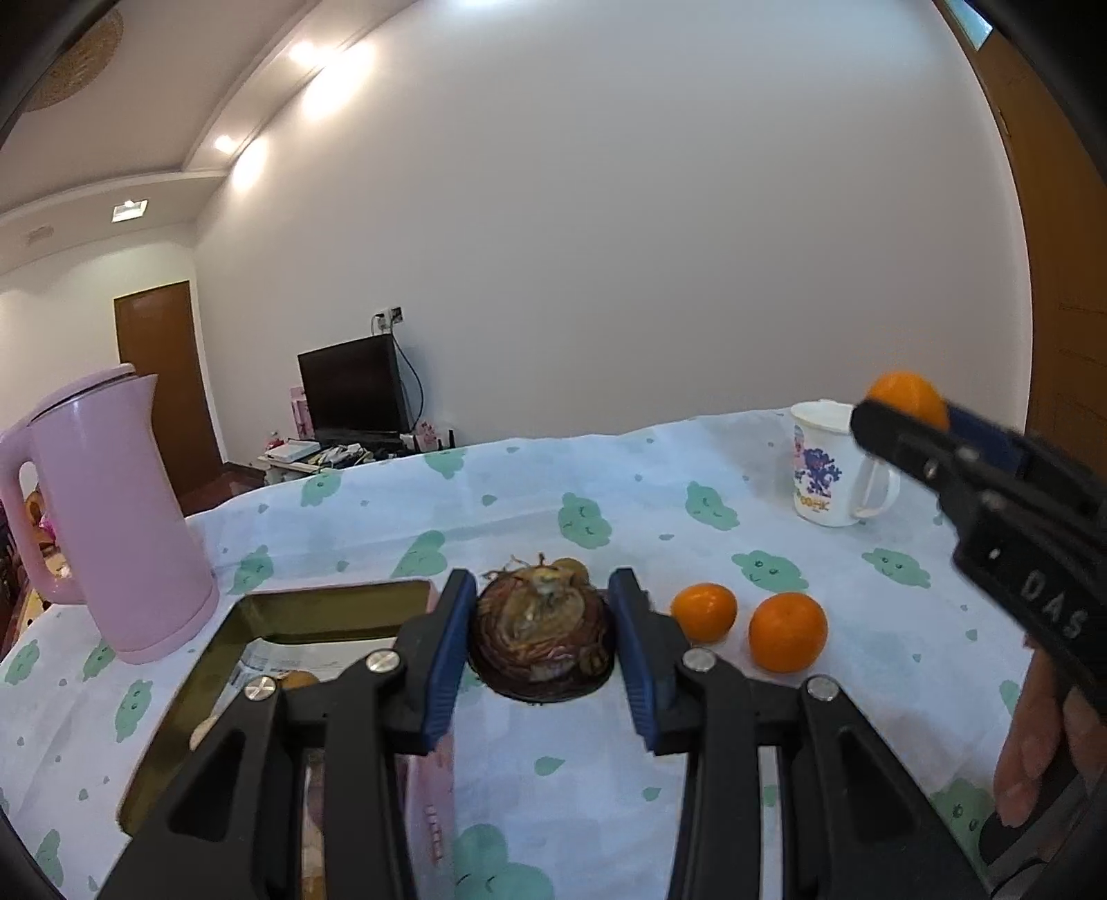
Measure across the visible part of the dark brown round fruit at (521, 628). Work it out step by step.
Actual span ≈ 3.5 cm
Endpoints: (471, 628), (613, 628)
Apparent span = 613 - 471 = 142 px
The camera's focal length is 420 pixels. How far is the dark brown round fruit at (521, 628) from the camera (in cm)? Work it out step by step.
Depth = focal length · actual span / apparent span = 420 · 3.5 / 142 = 10.4 cm
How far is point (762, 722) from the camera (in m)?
0.062
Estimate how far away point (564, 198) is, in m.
1.195
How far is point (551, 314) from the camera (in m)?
1.381
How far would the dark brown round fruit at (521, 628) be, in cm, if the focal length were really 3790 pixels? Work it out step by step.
Depth = focal length · actual span / apparent span = 3790 · 3.5 / 142 = 93.4 cm
